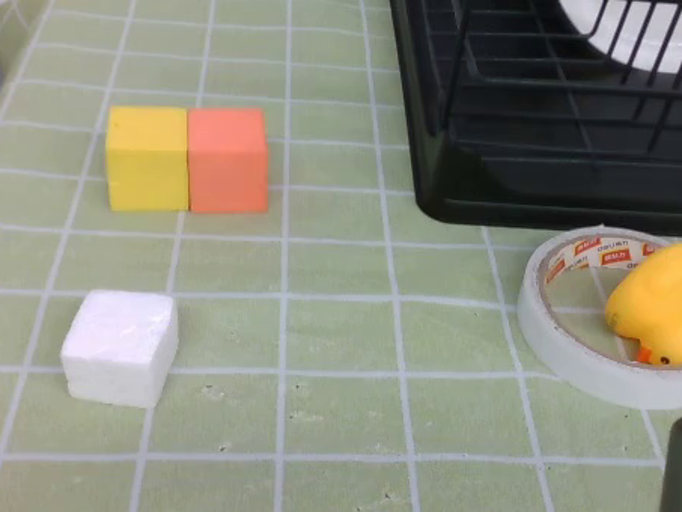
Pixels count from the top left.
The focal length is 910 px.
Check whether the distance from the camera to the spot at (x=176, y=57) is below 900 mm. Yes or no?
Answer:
Yes.
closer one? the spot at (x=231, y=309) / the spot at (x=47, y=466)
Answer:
The spot at (x=47, y=466).
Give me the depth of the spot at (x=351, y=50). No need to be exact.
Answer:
Approximately 599 mm.
